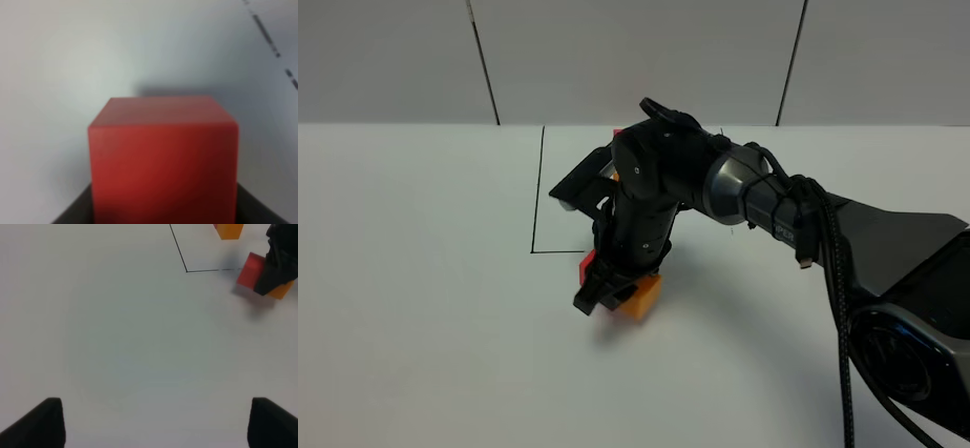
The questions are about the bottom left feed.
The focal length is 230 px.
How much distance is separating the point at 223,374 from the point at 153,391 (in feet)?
0.296

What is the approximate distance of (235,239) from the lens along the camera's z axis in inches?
17.75

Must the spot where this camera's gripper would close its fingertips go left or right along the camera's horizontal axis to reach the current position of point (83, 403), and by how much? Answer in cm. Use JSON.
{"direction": "left", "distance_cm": 7.9}

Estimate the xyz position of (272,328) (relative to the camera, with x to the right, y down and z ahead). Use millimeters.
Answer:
(177, 4, 331)

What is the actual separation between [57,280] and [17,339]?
0.377 ft

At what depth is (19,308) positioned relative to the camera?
33.2 cm

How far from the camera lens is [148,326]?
12.77 inches

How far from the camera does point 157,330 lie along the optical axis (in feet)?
1.052

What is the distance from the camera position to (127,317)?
13.07 inches

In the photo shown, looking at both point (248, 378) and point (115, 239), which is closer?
point (248, 378)

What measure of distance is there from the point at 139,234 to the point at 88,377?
0.968 ft

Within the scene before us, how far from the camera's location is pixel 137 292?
361 mm

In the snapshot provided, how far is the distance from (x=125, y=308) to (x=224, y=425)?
0.655ft

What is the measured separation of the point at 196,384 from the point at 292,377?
122 mm

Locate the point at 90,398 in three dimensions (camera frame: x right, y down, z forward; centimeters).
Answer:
(-6.5, 8.2, 26.3)

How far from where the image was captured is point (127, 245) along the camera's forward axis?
426 mm

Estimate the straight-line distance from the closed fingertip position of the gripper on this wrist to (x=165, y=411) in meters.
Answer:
0.168

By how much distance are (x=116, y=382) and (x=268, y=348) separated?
0.680 feet

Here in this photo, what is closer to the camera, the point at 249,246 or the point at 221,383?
the point at 221,383

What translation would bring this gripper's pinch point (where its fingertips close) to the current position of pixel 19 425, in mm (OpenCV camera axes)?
(-49, -4, -26)

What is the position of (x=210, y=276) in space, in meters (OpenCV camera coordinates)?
(0.104, -0.082, 0.386)

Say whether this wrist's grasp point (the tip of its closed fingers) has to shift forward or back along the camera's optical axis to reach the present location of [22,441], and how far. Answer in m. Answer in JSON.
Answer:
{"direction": "back", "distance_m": 0.032}

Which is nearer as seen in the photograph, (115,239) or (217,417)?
(217,417)

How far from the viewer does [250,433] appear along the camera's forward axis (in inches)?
3.91

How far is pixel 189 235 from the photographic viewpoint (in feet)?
1.471
